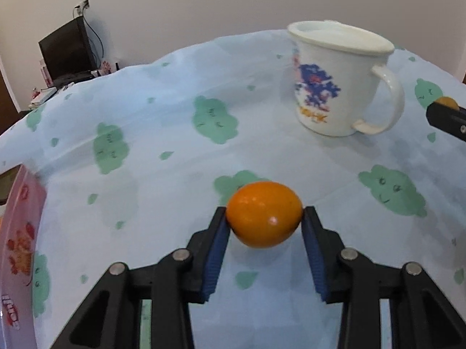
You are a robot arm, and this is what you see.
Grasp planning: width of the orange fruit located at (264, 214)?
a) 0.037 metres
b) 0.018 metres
a) 0.037 metres

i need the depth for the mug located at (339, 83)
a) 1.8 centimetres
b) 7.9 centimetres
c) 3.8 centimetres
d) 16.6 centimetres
d) 16.6 centimetres

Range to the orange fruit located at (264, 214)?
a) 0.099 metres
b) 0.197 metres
a) 0.099 metres

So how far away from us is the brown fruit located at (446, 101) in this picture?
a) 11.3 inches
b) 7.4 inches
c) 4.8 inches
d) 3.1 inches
c) 4.8 inches

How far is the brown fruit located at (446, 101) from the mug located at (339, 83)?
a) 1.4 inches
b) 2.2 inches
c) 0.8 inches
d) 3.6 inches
d) 3.6 inches

